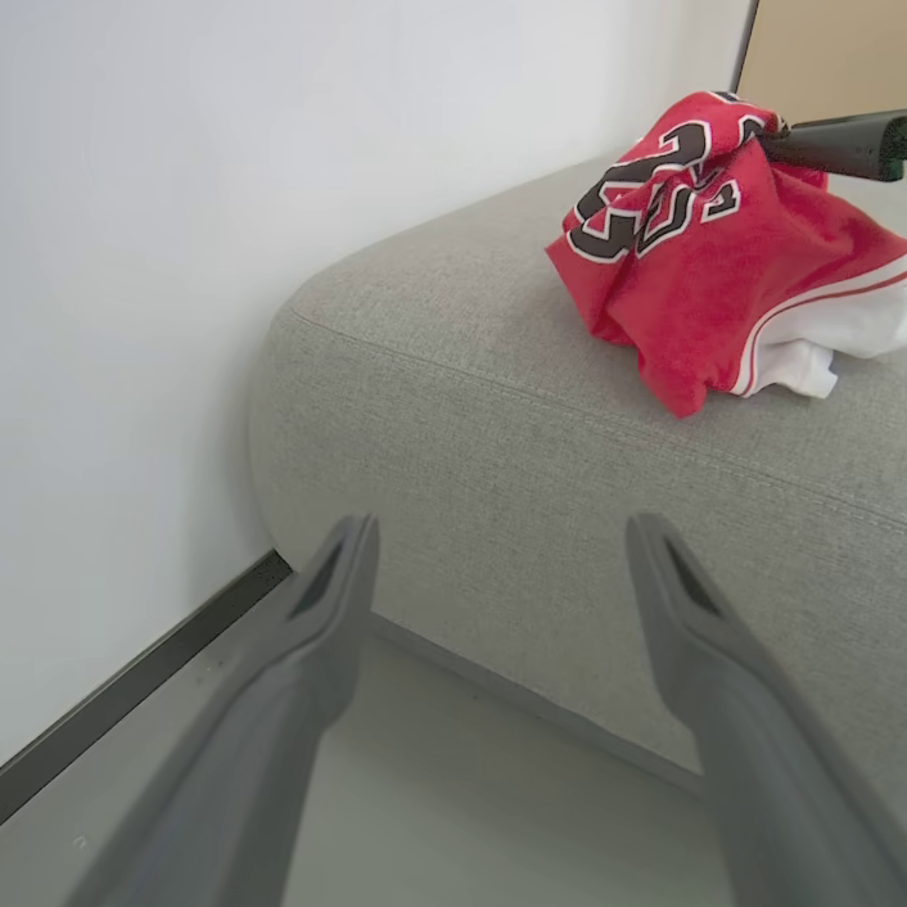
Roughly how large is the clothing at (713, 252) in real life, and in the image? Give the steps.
Actual size ≈ 16.1 cm
Opposite edges: (618, 161), (829, 364)
Size in the image = √((829 − 618)² + (364 − 161)²) = 293 px
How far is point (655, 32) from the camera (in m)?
1.015
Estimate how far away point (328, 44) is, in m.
0.474
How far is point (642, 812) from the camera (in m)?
0.497
